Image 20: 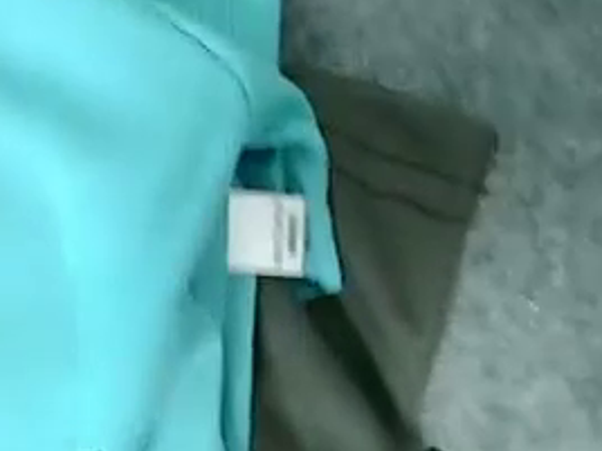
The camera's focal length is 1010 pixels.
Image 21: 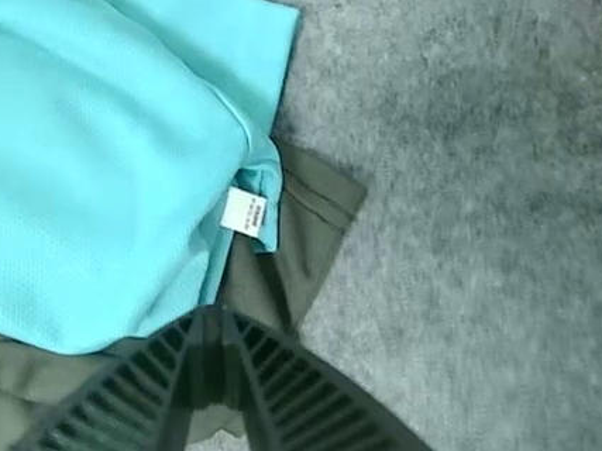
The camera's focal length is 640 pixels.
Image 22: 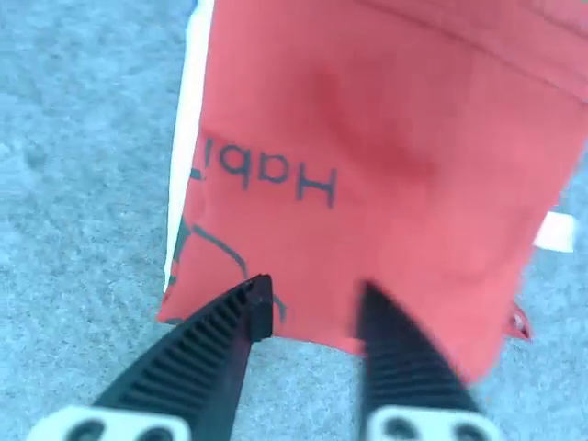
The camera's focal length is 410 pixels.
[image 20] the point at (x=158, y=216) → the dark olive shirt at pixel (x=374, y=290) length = 4.7 cm
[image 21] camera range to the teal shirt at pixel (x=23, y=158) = 17.6 cm
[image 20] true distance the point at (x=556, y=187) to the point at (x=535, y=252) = 1.2 cm
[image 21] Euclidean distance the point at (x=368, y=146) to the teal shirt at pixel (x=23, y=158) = 11.3 cm
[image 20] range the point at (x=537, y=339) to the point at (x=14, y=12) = 10.7 cm
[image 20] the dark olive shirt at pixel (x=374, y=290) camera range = 18.0 cm
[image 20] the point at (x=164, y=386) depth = 14.8 cm
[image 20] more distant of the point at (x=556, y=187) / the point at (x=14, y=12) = The point at (x=556, y=187)
